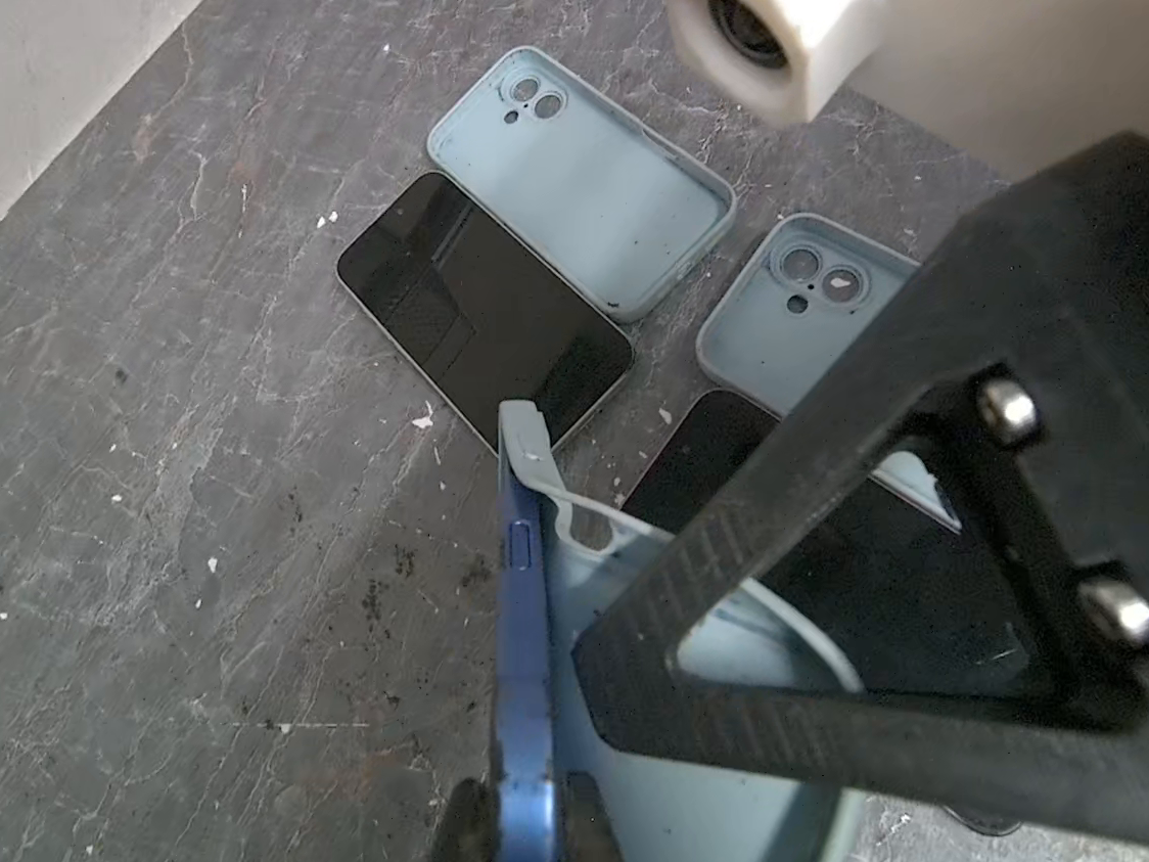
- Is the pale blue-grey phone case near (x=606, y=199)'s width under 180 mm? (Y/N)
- Y
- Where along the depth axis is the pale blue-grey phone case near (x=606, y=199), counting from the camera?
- Approximately 31.3 cm
